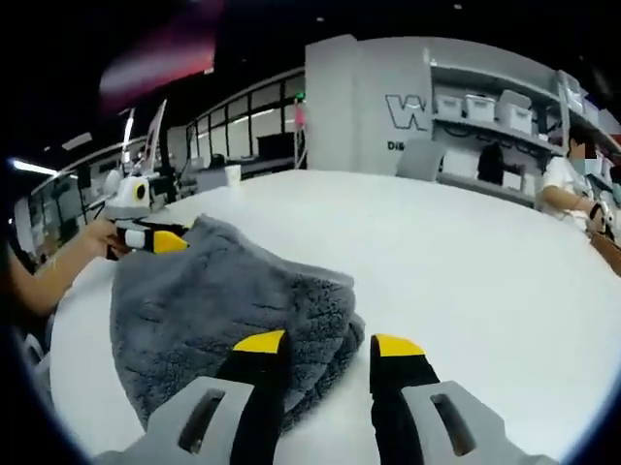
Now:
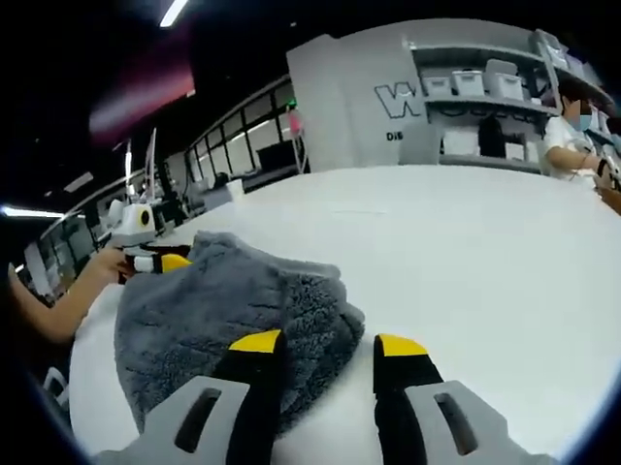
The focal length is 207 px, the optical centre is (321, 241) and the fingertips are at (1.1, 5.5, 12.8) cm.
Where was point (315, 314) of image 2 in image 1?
[331, 318]
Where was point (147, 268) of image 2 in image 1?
[138, 244]
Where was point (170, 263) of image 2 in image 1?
[163, 241]
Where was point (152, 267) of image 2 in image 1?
[144, 243]
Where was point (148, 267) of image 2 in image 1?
[139, 243]
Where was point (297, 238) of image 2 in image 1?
[296, 237]
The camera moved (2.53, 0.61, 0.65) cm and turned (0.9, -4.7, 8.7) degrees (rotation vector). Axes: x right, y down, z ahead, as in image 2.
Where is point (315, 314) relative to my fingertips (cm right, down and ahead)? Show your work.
Match in image 1: (331, 318)
Lens distortion: small
With the camera's turn undone = (331, 318) rotated by (-0.9, 4.7, -8.7) degrees = (360, 319)
Disparity in x = 360 - 315 = 45 px
Pixels from centre = 360 - 321 = 39 px
Depth = (focal length · move right - pixels from centre · move ahead) / disparity = (207 · 2.53 - 39 · 0.65) / 45 = (523.71 - 25.35) / 45 = 498.36 / 45 = 11.1 cm
Right of the camera ≈ -0.3 cm
Down from the camera ≈ 4.1 cm
Offset = (right, down, depth) - fingertips = (-0.3, 4.1, 11.1) - (1.1, 5.5, 12.8) = (-1.4, -1.4, -1.7) cm
Between the fingers? maybe
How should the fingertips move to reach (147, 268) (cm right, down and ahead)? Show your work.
Match in image 1: (138, 244)
Lens distortion: too large to triangulate
Depth ≈ 20.6 cm
Right of the camera ≈ -23.9 cm
Down from the camera ≈ 3.7 cm
Offset = (right, down, depth) - fingertips = (-23.9, 3.7, 20.6) - (1.1, 5.5, 12.8) = (-25.0, -1.8, 7.8) cm
Between the fingers? no
